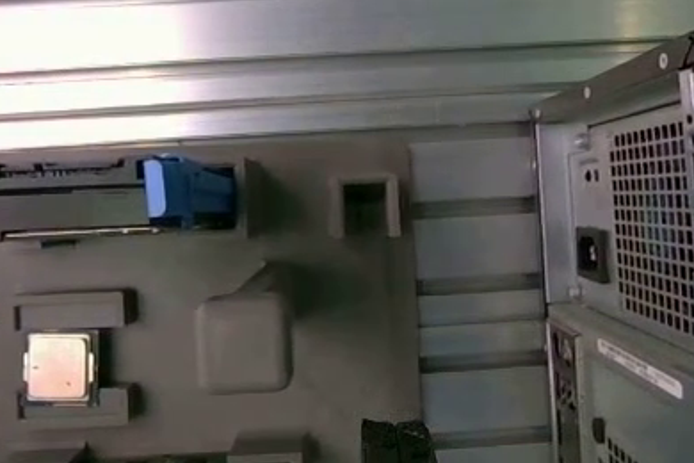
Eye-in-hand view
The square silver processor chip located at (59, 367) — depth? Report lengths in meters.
0.339 meters
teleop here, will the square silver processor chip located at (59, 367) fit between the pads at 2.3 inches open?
yes
